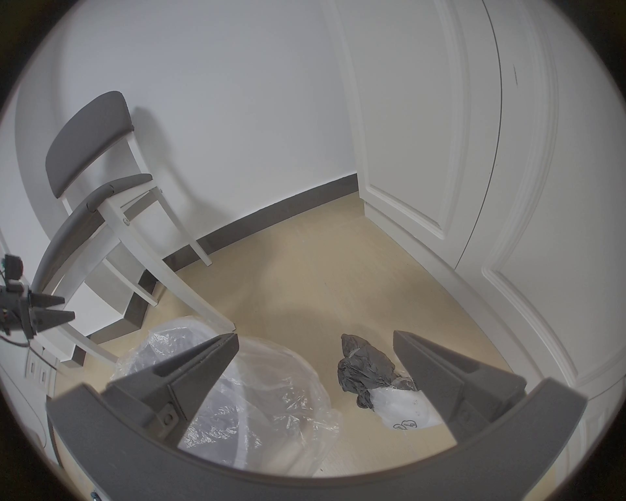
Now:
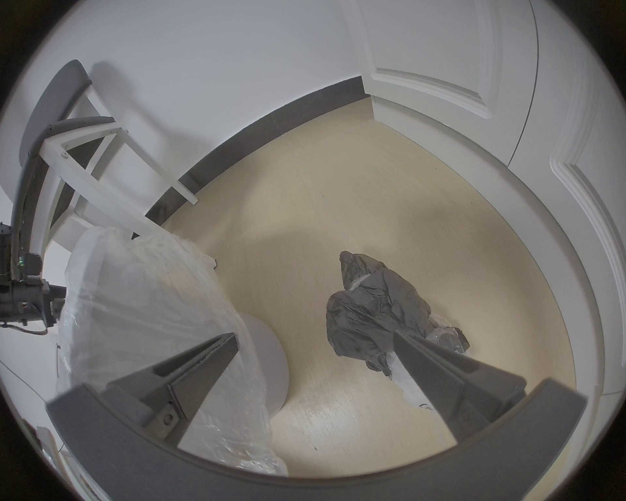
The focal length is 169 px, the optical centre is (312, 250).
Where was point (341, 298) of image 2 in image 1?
[344, 361]
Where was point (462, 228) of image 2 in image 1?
[422, 310]
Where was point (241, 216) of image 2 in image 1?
[257, 289]
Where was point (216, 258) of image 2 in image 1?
[234, 322]
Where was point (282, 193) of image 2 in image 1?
[292, 275]
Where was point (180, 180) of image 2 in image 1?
[198, 241]
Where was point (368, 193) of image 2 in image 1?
[358, 285]
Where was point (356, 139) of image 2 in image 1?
[351, 234]
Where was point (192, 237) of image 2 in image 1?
[207, 297]
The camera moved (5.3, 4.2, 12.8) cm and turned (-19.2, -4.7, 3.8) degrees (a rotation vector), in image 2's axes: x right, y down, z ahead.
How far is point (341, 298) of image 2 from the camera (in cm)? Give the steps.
Match in image 1: (344, 361)
Lens distortion: too large to triangulate
Estimated depth ≈ 12.3 cm
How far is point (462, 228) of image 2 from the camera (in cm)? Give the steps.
Match in image 1: (422, 310)
Lens distortion: too large to triangulate
Estimated depth ≈ 21.1 cm
